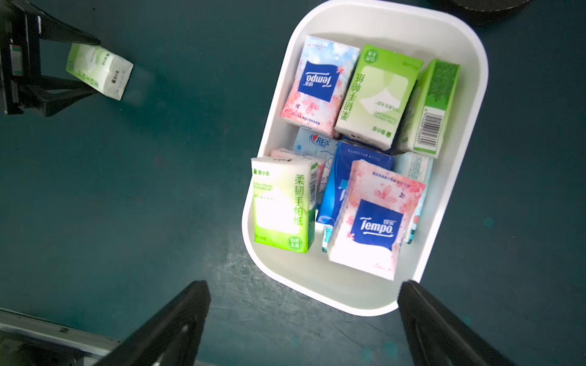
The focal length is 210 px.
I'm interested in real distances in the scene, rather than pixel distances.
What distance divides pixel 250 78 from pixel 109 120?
231 mm

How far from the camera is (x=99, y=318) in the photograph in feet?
1.03

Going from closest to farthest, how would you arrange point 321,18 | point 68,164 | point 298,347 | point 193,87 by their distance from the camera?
point 321,18, point 298,347, point 193,87, point 68,164

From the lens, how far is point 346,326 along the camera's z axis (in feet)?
0.81

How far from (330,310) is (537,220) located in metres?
0.24

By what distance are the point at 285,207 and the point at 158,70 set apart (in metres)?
0.28

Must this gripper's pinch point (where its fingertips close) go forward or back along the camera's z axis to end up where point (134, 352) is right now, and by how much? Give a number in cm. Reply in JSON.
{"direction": "back", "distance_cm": 3.5}

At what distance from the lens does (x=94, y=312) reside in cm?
31.7

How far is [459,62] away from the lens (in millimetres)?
174

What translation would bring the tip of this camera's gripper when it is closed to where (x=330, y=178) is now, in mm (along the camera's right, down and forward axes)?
(27, -52, 96)

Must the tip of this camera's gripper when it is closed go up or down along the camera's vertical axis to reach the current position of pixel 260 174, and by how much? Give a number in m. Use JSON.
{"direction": "up", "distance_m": 0.055}

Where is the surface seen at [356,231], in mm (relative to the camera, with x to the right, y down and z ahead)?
(47, 38, 159)

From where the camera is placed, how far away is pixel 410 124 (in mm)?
188

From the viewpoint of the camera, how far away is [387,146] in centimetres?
18.5

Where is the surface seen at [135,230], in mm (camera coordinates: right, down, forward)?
(-236, 69, 302)

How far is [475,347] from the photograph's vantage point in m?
0.06

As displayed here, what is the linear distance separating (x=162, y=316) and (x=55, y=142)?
43.8 cm

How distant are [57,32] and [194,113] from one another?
0.488 feet

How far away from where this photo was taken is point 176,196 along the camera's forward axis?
0.950 ft

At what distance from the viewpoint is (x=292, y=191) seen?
0.17m

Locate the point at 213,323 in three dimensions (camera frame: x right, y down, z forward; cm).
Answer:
(-11.2, 18.3, 28.0)

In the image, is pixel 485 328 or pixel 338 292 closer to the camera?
pixel 338 292

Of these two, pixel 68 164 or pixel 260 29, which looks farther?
pixel 68 164

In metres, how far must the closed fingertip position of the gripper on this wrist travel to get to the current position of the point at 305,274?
0.12

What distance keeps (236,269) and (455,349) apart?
25.2 cm

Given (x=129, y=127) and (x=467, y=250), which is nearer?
(x=467, y=250)

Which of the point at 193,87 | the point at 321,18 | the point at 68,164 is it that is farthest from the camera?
the point at 68,164
